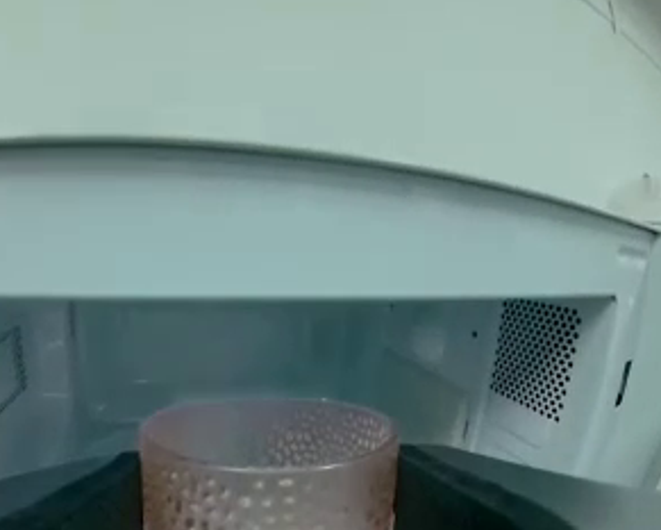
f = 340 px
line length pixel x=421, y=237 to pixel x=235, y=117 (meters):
0.048
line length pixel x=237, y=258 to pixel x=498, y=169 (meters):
0.070
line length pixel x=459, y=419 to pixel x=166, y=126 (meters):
0.224
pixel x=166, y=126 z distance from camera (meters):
0.055
